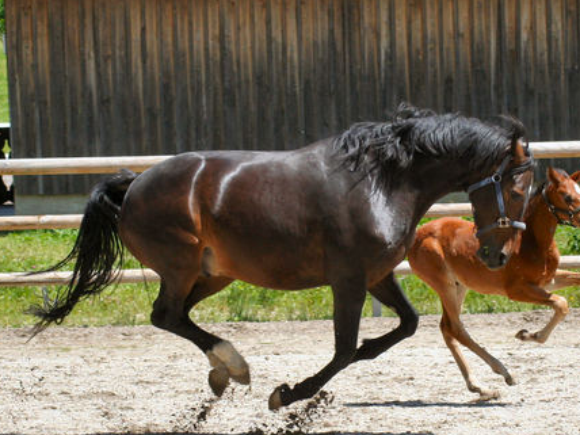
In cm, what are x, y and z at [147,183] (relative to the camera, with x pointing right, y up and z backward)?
(-83, 20, -1380)

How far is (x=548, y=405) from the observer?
1371 cm

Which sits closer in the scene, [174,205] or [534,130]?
[174,205]

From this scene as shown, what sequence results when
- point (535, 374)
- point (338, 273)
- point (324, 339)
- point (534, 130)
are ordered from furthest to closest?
point (534, 130) > point (324, 339) > point (535, 374) > point (338, 273)

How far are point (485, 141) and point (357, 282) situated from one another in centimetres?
105

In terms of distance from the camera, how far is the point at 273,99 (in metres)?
31.3

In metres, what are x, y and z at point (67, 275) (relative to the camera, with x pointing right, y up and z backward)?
(-1.77, -0.46, -19.01)

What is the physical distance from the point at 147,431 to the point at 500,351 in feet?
15.6

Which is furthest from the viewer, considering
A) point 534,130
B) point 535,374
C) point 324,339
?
point 534,130

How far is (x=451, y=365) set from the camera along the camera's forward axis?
1655cm

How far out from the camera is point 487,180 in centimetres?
1303

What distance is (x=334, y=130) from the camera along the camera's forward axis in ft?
103

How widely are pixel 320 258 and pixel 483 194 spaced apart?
3.15 ft

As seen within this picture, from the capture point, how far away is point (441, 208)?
1913 cm

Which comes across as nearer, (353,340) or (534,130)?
(353,340)

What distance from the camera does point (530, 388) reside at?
14757mm

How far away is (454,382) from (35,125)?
17.1m

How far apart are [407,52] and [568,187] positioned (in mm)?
16519

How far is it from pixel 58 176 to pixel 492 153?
62.2 ft

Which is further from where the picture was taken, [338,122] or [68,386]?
[338,122]

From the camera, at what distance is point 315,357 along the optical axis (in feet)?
56.0

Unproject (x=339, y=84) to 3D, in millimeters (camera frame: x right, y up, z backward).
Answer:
(650, 1745, -31431)

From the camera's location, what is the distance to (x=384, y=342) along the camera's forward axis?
1318 cm
